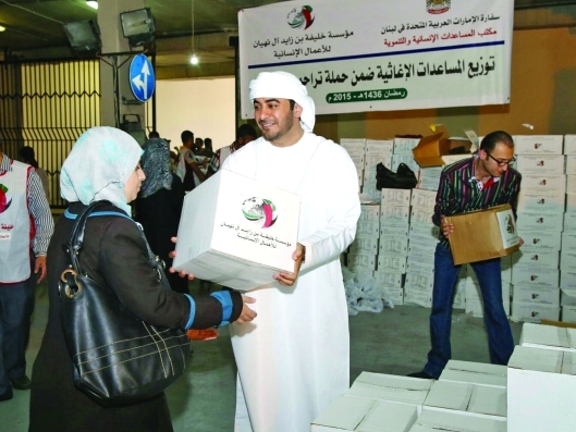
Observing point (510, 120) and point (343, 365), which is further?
point (510, 120)

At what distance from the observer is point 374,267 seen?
610 centimetres

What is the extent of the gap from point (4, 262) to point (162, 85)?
1534 cm

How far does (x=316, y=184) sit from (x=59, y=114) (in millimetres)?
12436

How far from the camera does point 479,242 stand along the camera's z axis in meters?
3.63

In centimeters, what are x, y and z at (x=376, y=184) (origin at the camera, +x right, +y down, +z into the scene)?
(85, -31, 615)

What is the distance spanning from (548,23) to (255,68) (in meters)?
4.57

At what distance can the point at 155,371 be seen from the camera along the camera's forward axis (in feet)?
5.49

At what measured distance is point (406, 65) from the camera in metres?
6.31

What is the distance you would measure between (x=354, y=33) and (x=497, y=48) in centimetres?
144

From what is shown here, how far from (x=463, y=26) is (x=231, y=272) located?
4.88 meters

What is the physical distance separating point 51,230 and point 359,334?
2542 millimetres

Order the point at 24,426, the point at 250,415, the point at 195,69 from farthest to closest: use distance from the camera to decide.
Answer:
the point at 195,69, the point at 24,426, the point at 250,415

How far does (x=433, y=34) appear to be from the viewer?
618cm

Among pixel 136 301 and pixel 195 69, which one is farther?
pixel 195 69

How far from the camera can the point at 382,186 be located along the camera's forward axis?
6034mm

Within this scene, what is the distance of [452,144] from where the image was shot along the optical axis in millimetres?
7286

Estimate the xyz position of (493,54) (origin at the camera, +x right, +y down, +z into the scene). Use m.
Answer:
(1.91, -1.49, 5.93)

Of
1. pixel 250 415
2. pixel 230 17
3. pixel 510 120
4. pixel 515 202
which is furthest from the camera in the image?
pixel 230 17

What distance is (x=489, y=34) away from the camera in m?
5.94

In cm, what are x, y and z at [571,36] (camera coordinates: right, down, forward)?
(379, -241, 860)

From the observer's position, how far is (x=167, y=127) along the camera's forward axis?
18.3 m

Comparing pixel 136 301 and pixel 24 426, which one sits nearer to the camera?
pixel 136 301
